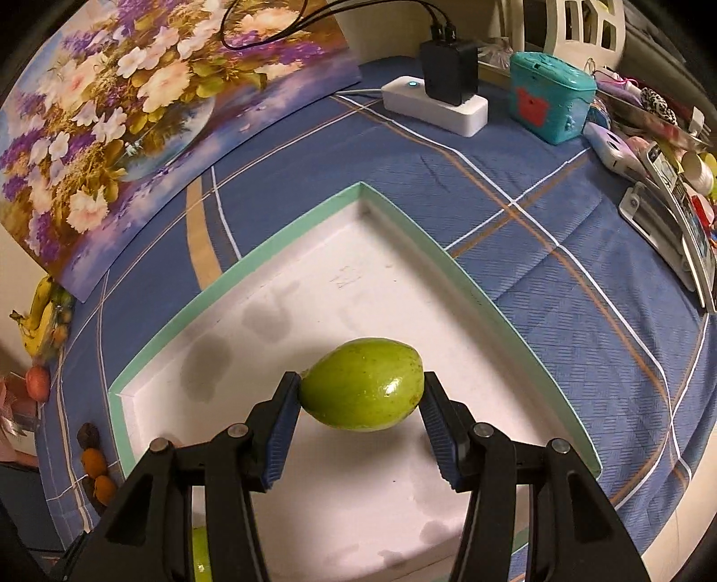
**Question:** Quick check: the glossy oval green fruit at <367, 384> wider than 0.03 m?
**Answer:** yes

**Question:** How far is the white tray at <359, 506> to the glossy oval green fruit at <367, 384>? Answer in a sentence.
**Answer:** Taking depth into account, the white tray at <359, 506> and the glossy oval green fruit at <367, 384> are 0.094 m apart.

